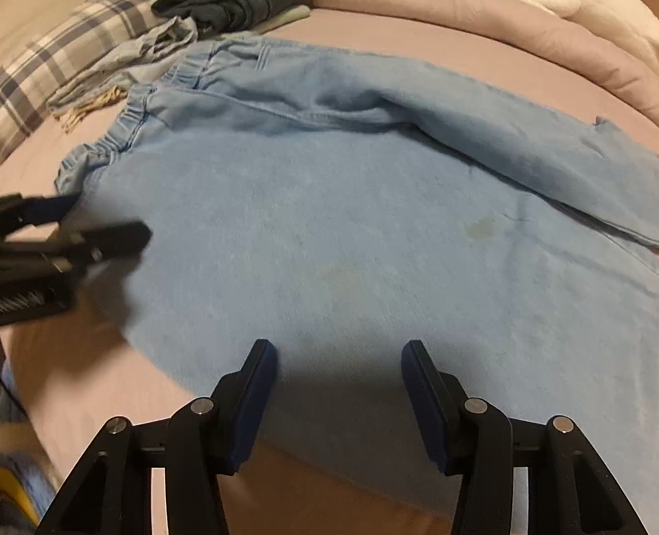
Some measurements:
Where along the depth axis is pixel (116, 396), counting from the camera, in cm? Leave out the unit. 11.6
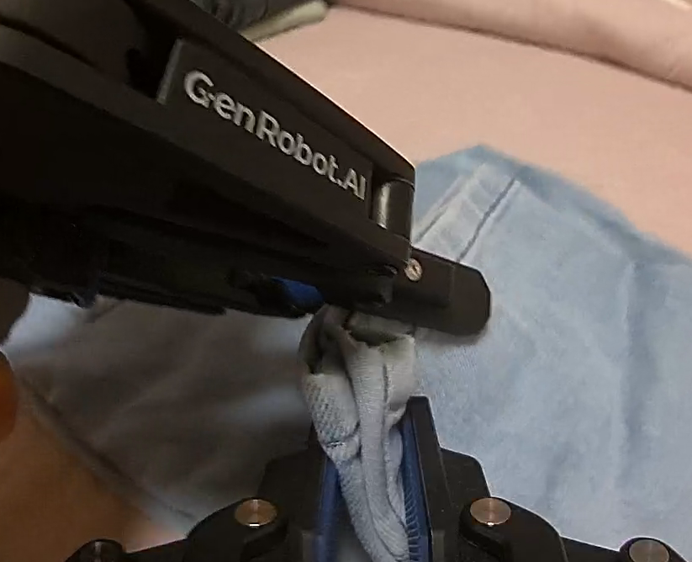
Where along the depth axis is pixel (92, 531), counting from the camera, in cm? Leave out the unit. 13.4
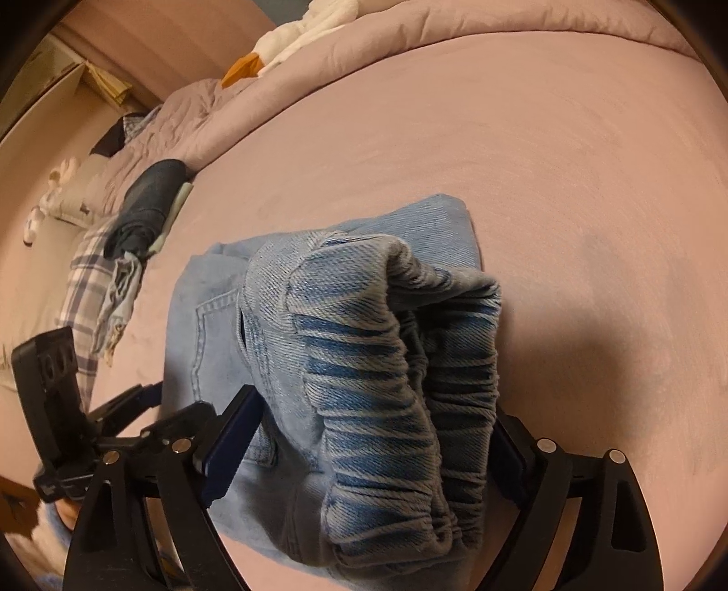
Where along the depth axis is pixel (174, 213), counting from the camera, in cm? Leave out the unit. 46.1
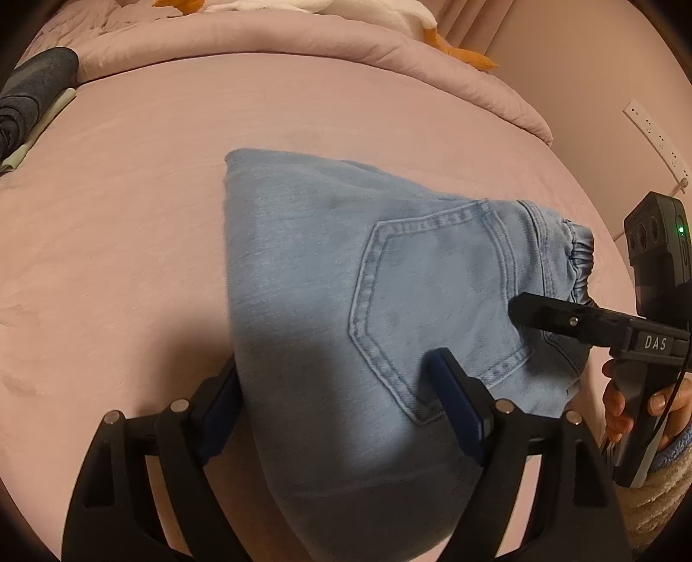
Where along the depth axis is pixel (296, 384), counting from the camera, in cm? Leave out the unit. 9.2
